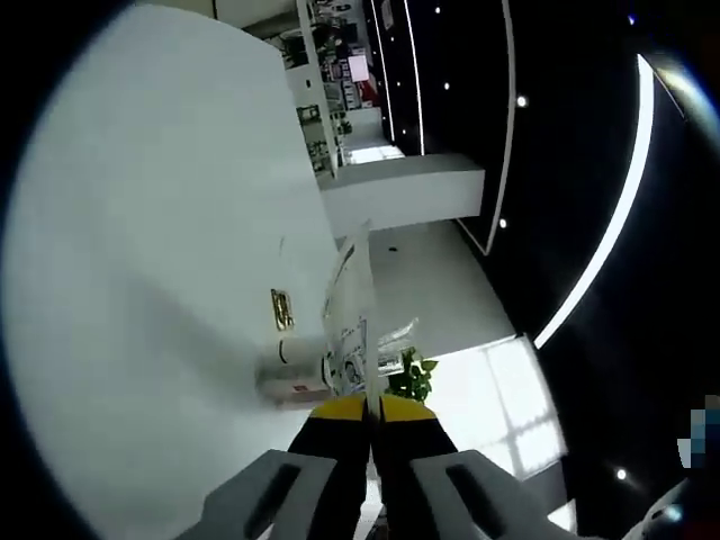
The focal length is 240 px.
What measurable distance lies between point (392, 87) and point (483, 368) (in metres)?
5.921

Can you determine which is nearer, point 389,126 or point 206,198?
point 206,198

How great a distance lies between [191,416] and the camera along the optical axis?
0.378ft

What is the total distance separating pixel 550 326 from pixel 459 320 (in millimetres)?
1176

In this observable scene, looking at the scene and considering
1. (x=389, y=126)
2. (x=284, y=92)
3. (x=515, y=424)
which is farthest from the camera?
(x=389, y=126)

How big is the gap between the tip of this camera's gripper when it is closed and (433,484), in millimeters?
81

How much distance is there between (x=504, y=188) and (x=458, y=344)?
200.5 cm

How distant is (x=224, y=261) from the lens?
0.699 ft

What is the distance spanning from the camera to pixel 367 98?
429.2cm

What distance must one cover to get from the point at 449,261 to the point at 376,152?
344.3 cm

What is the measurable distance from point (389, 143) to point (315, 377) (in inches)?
246.30

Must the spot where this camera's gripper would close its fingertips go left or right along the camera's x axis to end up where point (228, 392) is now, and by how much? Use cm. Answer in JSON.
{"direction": "left", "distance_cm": 12.6}

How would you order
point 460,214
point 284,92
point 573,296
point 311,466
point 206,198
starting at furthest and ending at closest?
point 460,214
point 573,296
point 284,92
point 206,198
point 311,466

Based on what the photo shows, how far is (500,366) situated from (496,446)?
95.9cm

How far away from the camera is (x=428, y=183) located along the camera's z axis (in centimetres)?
259.0

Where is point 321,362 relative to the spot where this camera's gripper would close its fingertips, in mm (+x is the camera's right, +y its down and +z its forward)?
(-48, 29, 105)

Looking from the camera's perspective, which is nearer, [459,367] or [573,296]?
[573,296]

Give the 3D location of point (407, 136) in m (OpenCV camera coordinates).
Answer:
(0.887, -3.529, 4.844)

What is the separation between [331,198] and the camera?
2.588 meters

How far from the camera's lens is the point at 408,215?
289.2 cm

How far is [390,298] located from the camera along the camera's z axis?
3068mm

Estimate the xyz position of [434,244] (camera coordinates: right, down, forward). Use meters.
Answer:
(0.995, -0.616, 3.566)

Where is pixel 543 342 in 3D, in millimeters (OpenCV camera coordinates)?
(1860, 624, 2000)

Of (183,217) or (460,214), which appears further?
(460,214)

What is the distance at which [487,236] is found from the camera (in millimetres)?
3085

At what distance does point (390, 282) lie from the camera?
321.1 centimetres

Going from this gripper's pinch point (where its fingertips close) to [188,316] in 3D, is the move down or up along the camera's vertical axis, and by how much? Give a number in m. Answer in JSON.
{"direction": "up", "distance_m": 0.025}
